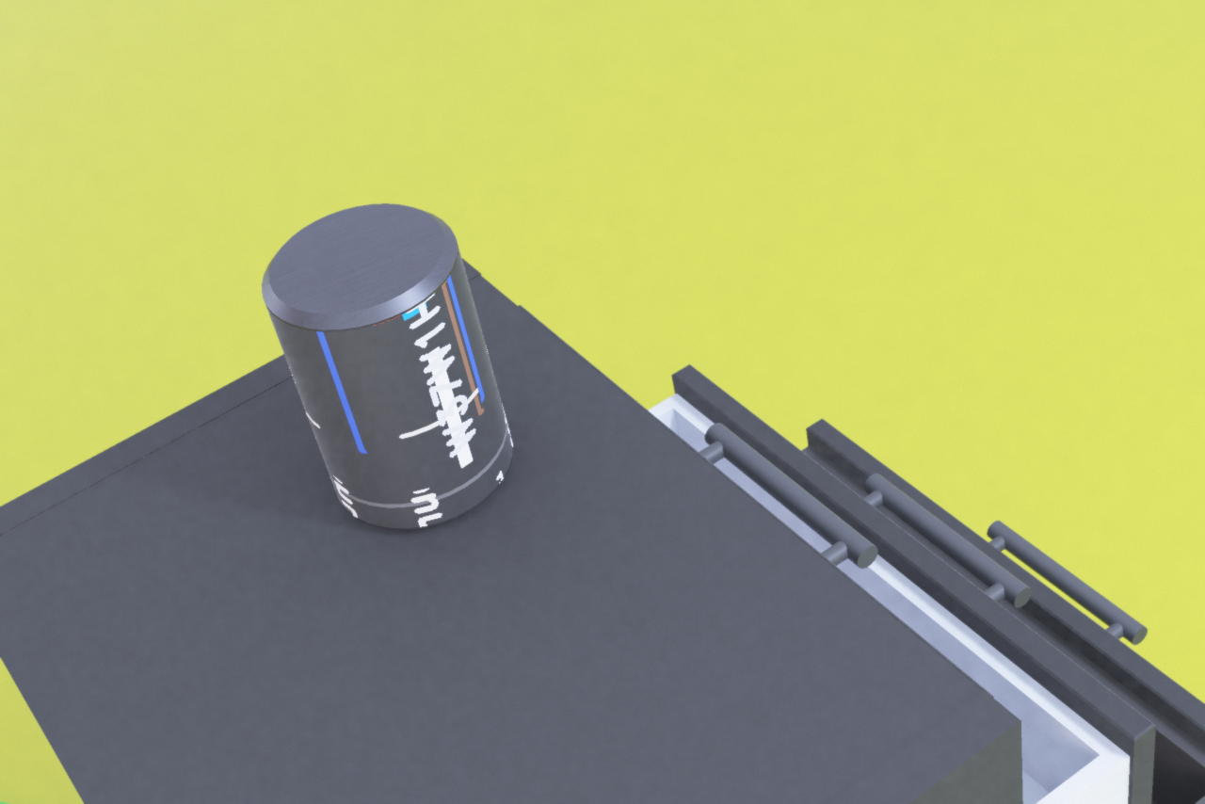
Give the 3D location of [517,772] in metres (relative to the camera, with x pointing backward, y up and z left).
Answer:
(-0.600, -0.125, 0.029)

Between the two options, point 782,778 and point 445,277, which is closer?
point 782,778

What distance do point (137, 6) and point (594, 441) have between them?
1.60 meters

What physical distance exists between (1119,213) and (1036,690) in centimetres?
86.9

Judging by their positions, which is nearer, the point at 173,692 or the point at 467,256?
the point at 173,692

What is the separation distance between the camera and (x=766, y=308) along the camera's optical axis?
1.50 metres

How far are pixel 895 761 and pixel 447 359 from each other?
215mm

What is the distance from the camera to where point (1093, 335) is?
1.41 metres

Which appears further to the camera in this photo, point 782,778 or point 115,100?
point 115,100

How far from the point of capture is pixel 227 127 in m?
1.88

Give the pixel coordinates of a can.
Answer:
(391, 364)

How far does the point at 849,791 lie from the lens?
57.2cm

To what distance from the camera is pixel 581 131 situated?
175.8cm

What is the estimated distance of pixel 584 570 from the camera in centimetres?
66.5

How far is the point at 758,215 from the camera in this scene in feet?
5.26

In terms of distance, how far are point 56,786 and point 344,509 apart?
0.64m

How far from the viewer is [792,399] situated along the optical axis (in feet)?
4.63

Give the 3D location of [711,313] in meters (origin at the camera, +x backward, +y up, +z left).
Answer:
(-1.510, 0.076, -0.093)
